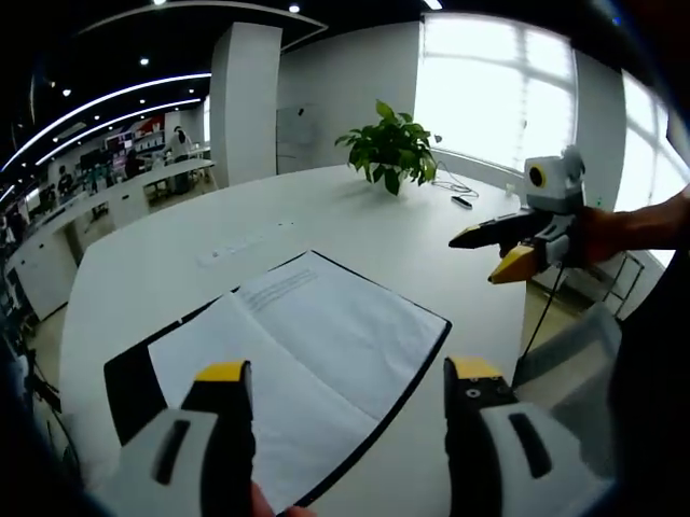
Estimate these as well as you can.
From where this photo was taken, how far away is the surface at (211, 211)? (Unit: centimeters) 68.1 centimeters
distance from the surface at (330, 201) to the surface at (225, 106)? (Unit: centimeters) 231.8 centimeters
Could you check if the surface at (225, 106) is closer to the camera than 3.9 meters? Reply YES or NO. YES
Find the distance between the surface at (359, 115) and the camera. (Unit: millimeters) 2403 millimeters
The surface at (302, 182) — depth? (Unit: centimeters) 100.7 centimeters
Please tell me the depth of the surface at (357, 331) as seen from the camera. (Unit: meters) 0.302 meters
